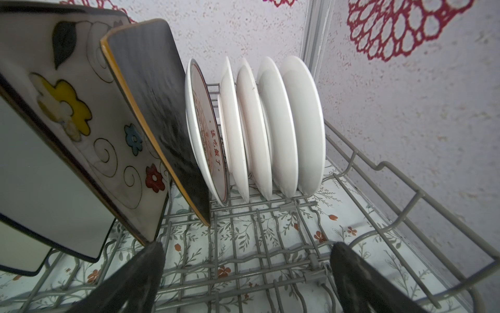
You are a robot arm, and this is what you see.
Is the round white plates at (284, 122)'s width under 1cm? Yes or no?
no
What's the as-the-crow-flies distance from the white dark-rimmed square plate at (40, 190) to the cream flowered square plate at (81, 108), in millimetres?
81mm
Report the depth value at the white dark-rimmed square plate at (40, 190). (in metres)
0.158m
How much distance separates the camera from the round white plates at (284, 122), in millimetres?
165mm
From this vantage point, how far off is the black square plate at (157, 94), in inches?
6.4in
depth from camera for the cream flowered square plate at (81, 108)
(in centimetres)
14.8cm
